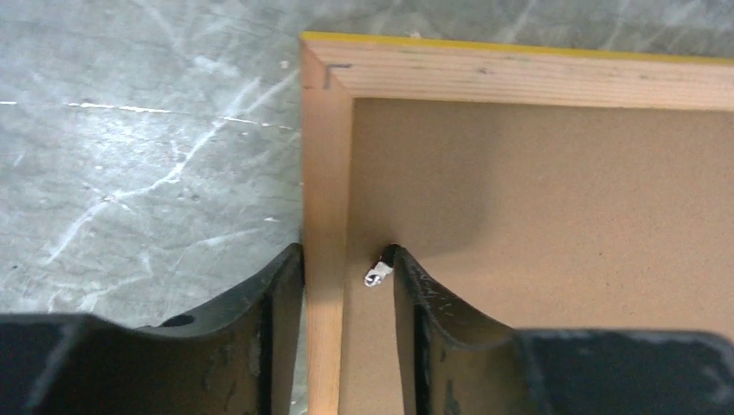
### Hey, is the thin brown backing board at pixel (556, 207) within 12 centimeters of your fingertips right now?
yes

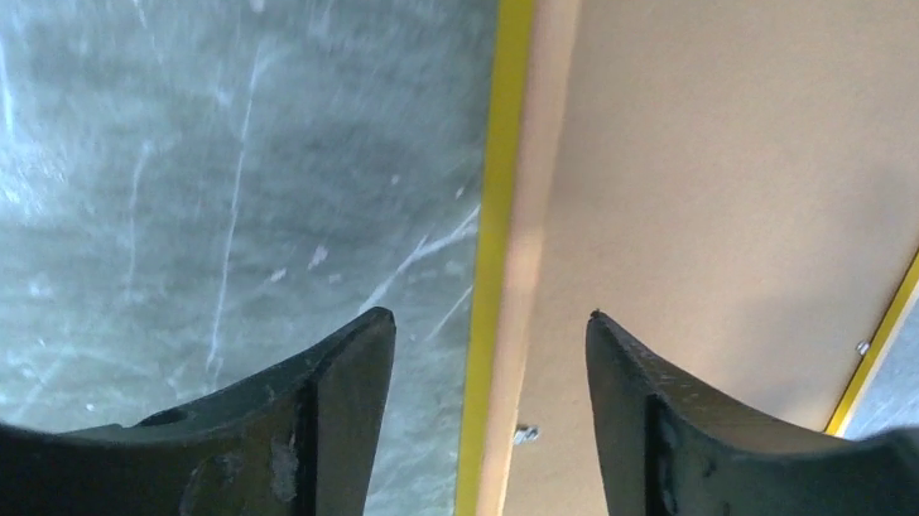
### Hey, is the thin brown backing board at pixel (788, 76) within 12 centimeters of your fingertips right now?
no

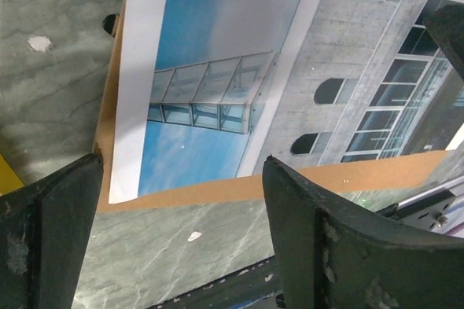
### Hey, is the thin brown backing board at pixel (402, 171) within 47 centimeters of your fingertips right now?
yes

